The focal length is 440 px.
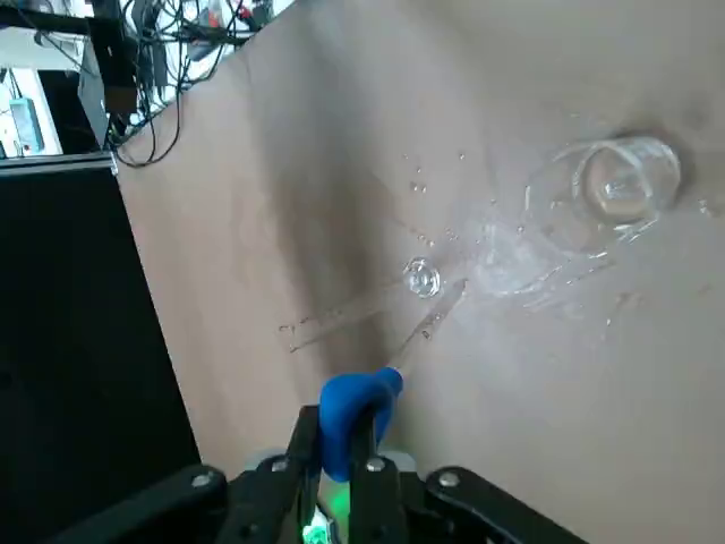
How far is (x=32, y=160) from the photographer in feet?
4.089

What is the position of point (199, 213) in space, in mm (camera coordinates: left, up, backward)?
(394, 145, -1050)

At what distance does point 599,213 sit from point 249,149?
63.1cm

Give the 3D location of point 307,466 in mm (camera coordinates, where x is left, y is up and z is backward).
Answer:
(15, -51, -116)

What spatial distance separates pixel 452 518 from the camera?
0.096 meters

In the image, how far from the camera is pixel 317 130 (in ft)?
2.275

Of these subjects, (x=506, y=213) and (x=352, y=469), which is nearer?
(x=352, y=469)

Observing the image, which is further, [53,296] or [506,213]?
[53,296]

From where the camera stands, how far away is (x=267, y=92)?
0.755 meters

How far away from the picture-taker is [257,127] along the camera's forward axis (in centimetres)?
80.2

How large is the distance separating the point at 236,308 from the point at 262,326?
107 mm

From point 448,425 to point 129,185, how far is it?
1187 mm

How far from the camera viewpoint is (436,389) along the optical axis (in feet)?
2.167

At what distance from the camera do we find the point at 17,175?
1.228 metres

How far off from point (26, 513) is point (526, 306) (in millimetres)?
1449

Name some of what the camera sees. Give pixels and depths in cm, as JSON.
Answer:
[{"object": "bulb", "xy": [351, 415], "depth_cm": 13.4}]

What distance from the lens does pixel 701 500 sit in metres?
0.444
